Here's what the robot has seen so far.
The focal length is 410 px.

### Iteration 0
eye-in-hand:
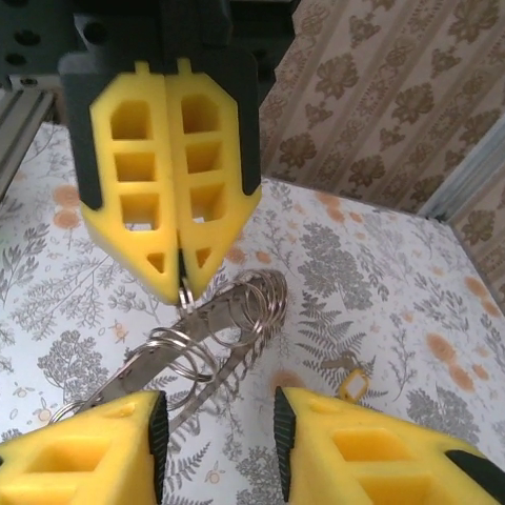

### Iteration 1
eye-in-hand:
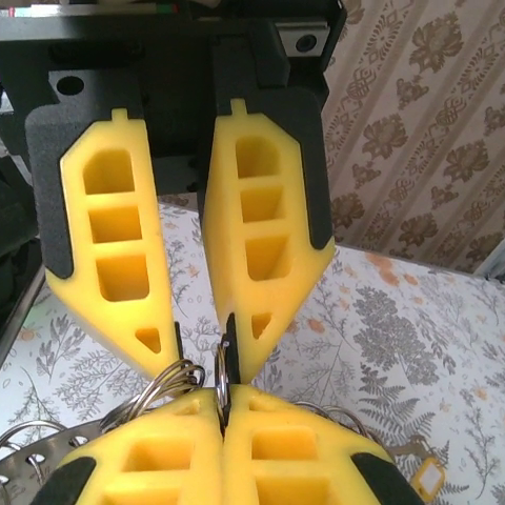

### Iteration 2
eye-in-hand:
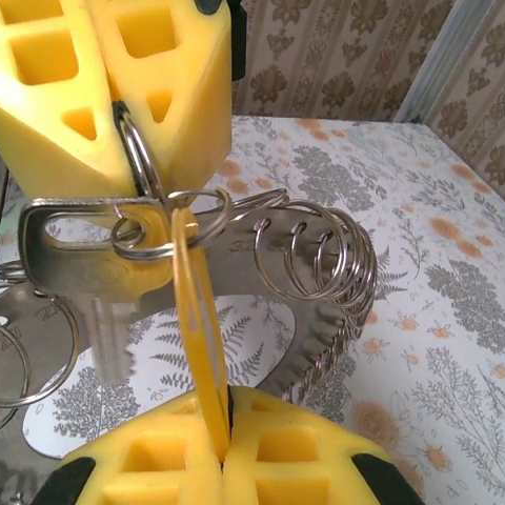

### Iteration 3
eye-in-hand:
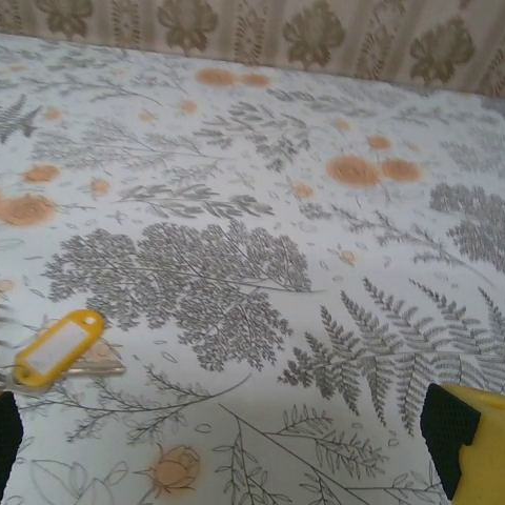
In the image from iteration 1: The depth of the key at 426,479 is 376 millimetres.
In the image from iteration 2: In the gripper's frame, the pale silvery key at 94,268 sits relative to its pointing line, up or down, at 36 millimetres up.
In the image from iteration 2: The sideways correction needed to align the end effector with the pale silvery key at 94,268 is 24 millimetres left.
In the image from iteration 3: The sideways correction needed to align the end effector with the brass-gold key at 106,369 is 54 millimetres left.
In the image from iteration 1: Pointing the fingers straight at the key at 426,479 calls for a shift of 194 millimetres right and 277 millimetres down.
